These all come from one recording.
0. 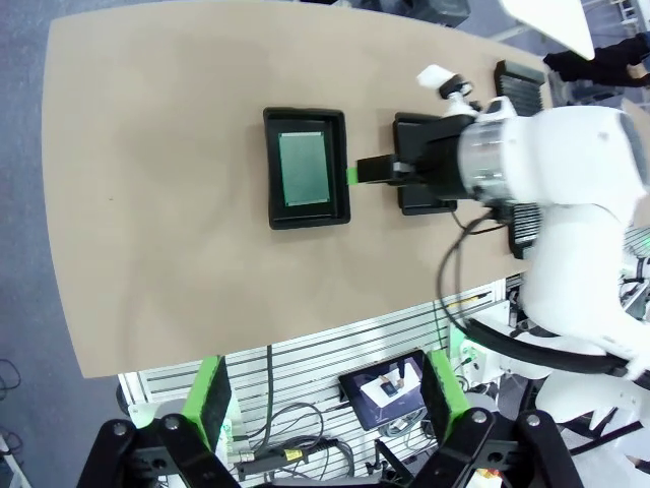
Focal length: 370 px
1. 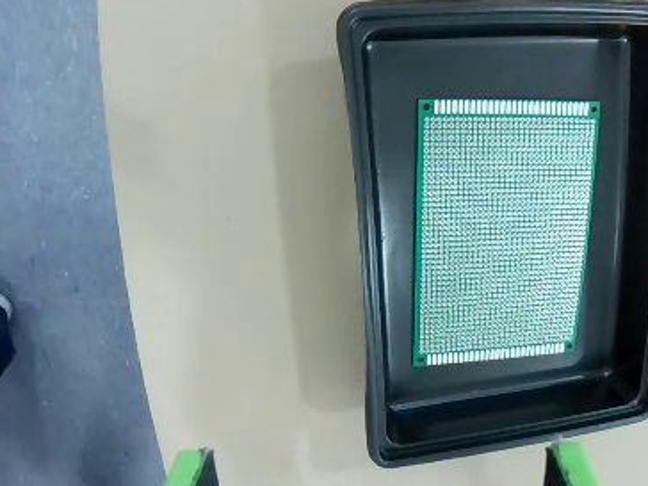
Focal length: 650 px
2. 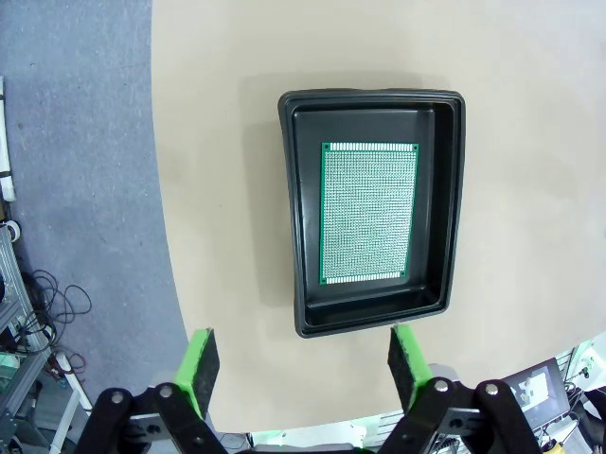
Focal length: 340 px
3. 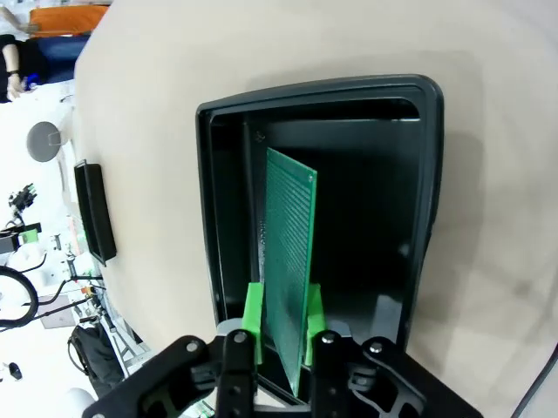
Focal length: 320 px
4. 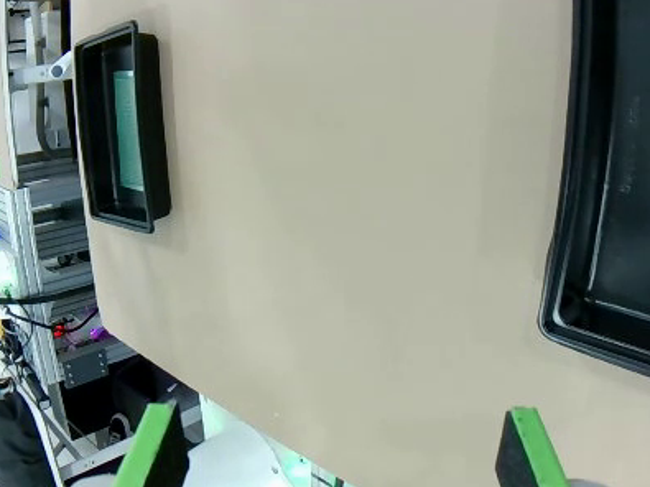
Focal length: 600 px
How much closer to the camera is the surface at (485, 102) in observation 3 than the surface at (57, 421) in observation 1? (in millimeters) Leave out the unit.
1172

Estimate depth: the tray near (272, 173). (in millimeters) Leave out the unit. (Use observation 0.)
578

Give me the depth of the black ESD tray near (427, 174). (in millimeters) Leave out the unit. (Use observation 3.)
95

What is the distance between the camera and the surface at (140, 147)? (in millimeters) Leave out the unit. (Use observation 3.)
324

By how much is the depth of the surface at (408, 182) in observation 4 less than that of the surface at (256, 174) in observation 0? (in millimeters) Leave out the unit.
230

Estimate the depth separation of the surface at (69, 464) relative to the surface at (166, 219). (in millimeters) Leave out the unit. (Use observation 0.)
675

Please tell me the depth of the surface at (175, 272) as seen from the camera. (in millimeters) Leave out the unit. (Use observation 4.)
553

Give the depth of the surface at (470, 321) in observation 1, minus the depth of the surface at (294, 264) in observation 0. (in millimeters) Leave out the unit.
-327

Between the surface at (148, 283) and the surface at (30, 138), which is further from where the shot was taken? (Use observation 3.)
surface at (30, 138)

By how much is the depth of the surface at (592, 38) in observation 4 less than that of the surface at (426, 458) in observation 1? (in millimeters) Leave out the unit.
50

